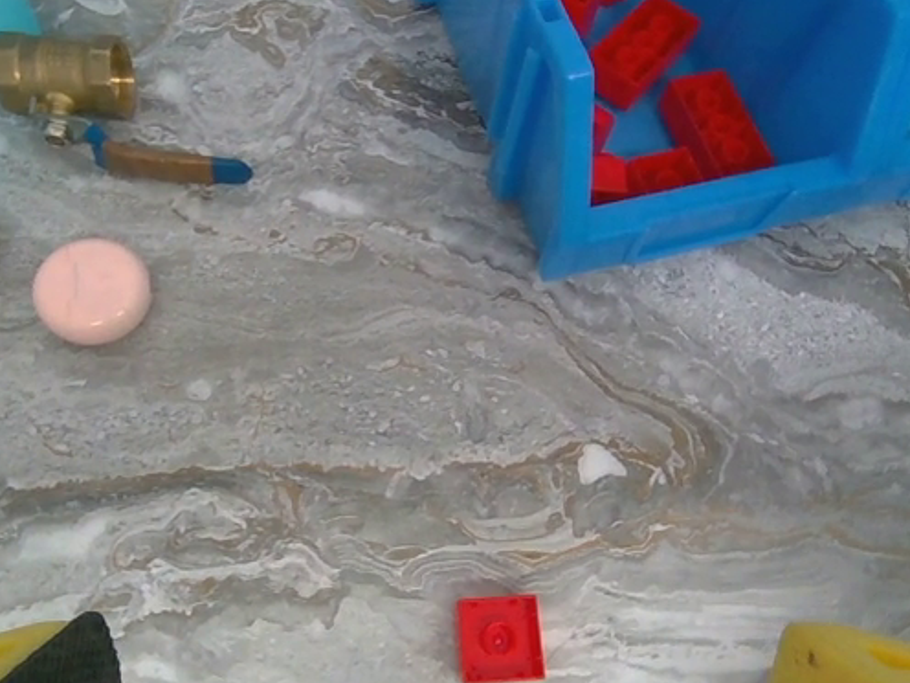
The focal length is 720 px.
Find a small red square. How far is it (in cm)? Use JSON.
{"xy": [498, 625], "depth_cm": 28.1}
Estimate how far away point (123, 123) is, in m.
0.365
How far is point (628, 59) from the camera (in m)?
0.376
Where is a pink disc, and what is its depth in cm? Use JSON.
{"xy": [94, 298], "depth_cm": 30.9}
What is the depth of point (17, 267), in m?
0.332
